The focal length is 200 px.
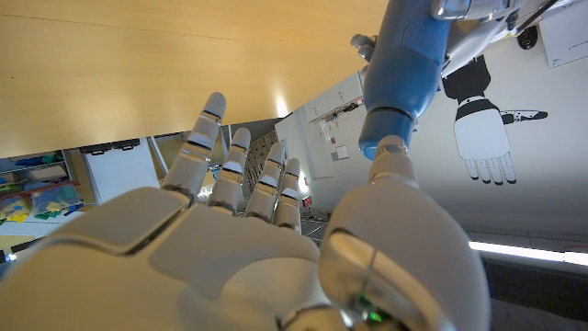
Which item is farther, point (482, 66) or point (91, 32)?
point (482, 66)

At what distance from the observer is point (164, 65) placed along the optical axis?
0.62 metres

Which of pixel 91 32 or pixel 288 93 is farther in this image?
pixel 288 93

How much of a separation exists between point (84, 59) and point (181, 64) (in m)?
0.23

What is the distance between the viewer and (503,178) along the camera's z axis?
2.93 meters

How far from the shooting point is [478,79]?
2.77 metres

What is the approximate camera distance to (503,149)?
2.83m

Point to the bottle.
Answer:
(404, 64)

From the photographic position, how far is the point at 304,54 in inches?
32.15

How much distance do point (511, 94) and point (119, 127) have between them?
4043 millimetres

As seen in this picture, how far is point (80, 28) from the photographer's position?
0.42 metres

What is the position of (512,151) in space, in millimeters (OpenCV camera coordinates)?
(3025, -241, 2781)

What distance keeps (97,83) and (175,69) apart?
21.6 centimetres

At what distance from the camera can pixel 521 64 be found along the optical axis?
8.056ft

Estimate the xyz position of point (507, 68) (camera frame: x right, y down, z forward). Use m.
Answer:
(2.708, -1.174, 2.542)

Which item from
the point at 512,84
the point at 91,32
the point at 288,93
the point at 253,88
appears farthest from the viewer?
the point at 512,84

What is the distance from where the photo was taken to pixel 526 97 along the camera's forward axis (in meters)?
2.51

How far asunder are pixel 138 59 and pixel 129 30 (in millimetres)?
114
